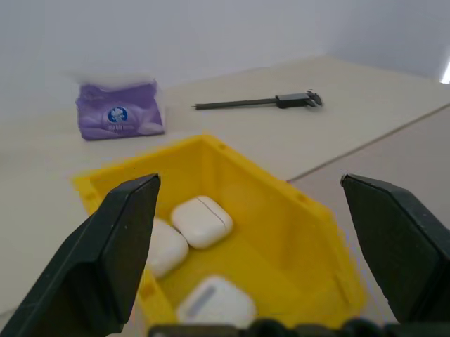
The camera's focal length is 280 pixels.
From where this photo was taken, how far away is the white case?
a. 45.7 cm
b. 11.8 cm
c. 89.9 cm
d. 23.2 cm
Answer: d
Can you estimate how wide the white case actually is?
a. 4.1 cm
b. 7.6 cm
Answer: a
